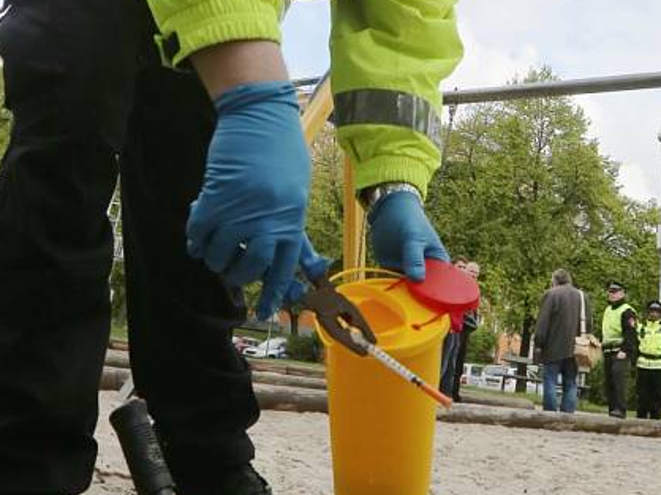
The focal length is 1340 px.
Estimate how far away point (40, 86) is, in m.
1.584
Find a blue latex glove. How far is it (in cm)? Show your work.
Location: (253, 190)
Edge pixels: (260, 317), (263, 83)
Size in the image = √((263 − 260)² + (317 − 83)²) = 234 px
True size ≈ 24.2 cm
Distance from the camera = focal length × true size ÷ size in the image = 1340 × 24.2 ÷ 234 = 138.6 cm
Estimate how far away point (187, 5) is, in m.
1.381
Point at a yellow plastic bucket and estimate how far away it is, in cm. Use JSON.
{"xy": [383, 407], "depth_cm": 168.2}
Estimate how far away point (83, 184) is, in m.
1.581
